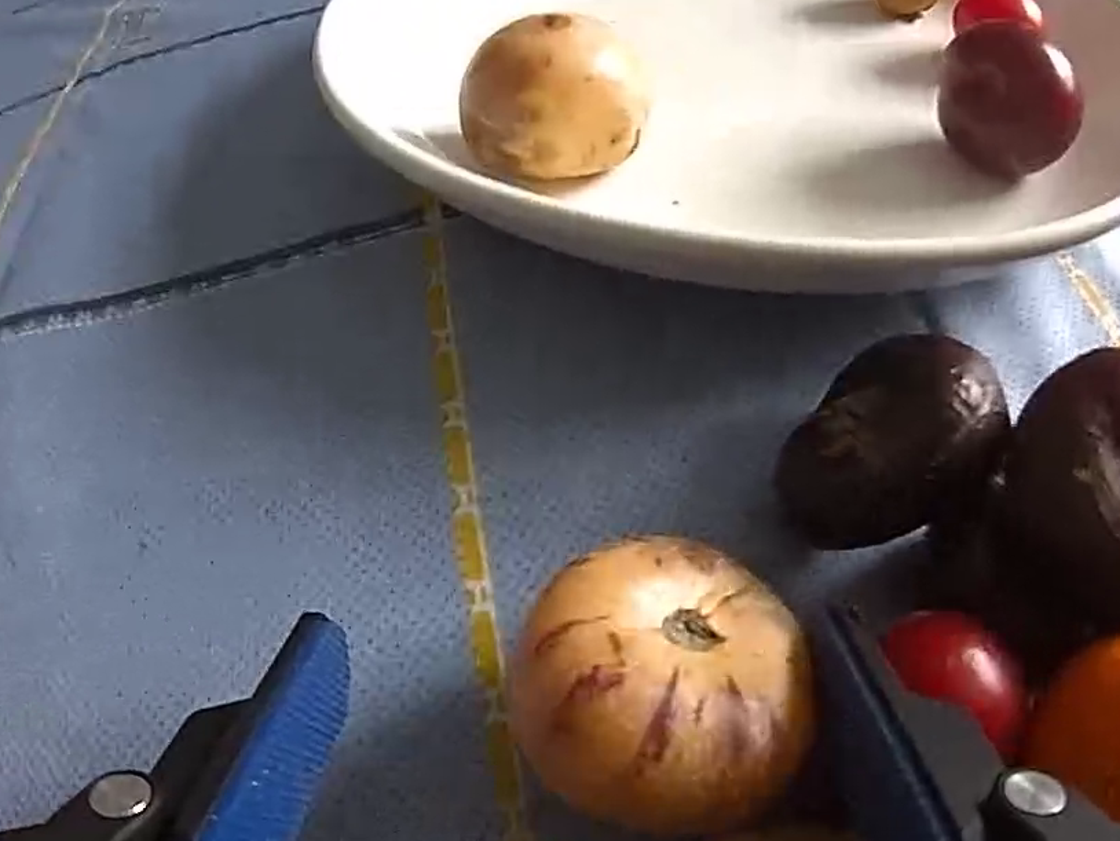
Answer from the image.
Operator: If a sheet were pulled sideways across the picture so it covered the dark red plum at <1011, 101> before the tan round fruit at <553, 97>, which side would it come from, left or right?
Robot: Right
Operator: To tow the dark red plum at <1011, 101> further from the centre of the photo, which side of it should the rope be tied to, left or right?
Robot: Right
